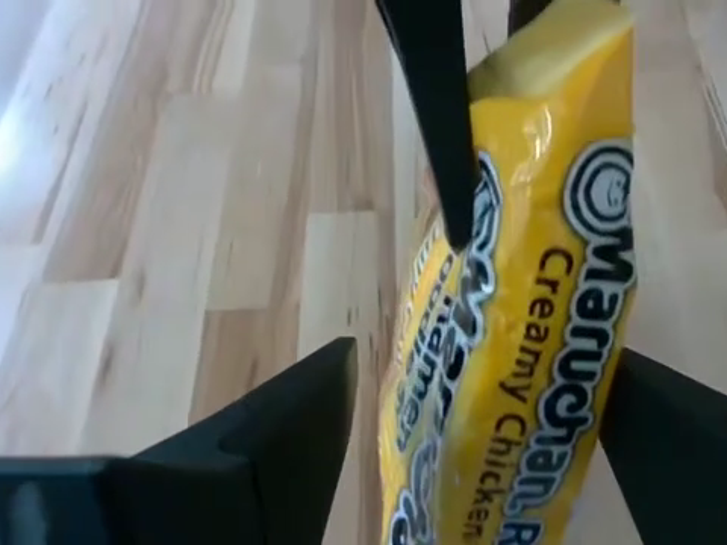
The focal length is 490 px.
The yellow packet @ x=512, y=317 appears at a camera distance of 8.2cm.
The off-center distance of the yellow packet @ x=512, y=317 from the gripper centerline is 0.3cm to the right.
